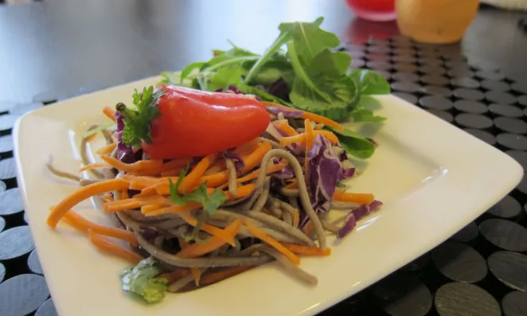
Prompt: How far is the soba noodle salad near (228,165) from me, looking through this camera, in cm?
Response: 29 centimeters.

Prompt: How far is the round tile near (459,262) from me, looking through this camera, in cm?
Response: 31 centimeters.

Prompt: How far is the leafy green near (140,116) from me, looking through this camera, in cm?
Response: 29 centimeters.

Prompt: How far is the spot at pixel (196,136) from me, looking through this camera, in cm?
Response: 29 centimeters.

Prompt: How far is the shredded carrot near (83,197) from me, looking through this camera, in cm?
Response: 29 centimeters.

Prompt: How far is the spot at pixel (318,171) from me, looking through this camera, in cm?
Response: 31 centimeters.

